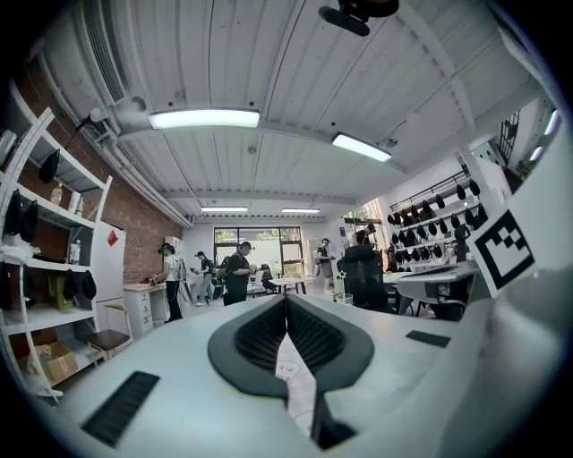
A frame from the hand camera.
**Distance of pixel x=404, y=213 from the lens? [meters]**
2.36 m

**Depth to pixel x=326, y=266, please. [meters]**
3.95 m

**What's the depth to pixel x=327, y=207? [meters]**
4.75 m

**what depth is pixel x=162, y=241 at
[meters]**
2.98 m

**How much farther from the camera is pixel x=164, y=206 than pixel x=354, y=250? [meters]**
1.29 m

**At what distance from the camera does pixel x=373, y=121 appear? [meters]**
1.55 m

